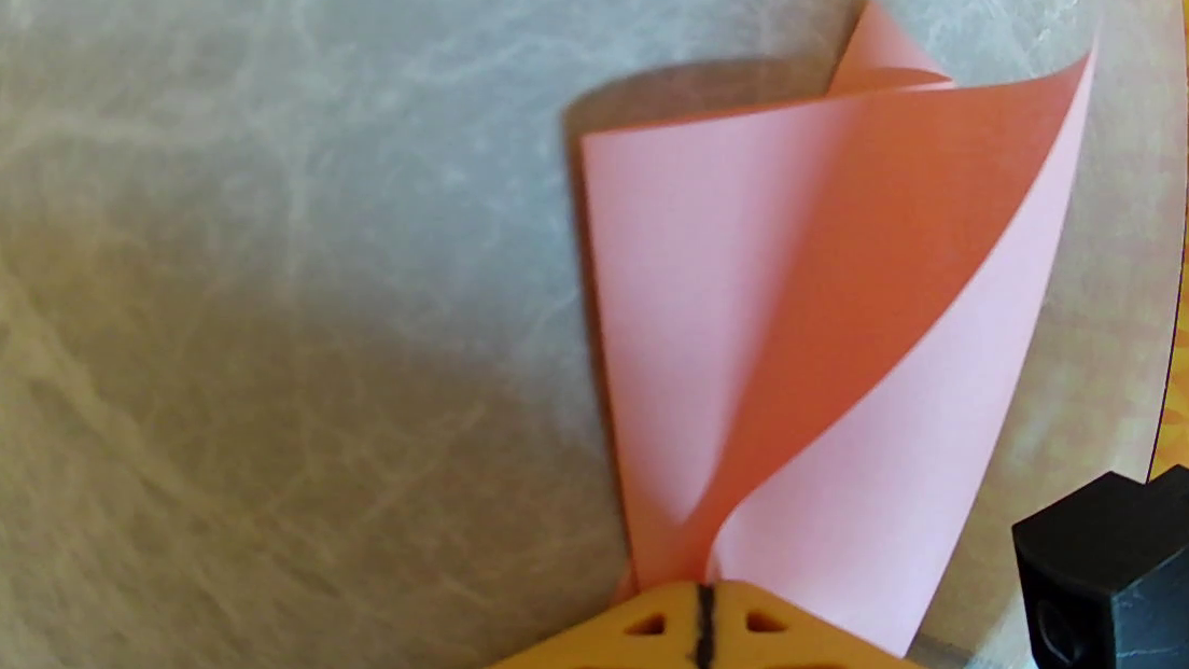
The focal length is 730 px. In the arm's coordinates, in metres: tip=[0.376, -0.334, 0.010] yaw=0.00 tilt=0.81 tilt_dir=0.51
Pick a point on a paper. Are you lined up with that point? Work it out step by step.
Paper: at (821, 281)
Spot straight below the gripper: (644, 576)
Error right in the picture ≈ 0.018 m
Error up in the picture ≈ 0.041 m
Picture right, in the arm's axes = (cos(yaw), sin(yaw)) = (cos(0.00), sin(0.00)) = (1.000, 0.000)
Picture up, in the arm's axes = (-sin(yaw), cos(yaw)) = (0.000, 1.000)
Move = error right × picture right + error up × picture up = 0.018 × (1.000, 0.000) + 0.041 × (0.000, 1.000) = (0.018, 0.041) m
Goal = tip + move = (0.376, -0.334) + (0.018, 0.041) = (0.394, -0.293) m
Length of the move = √(0.018² + 0.041²) = 0.045 m
Lined up (within 0.02 m)? 0.045 ≥ 0.02, so no
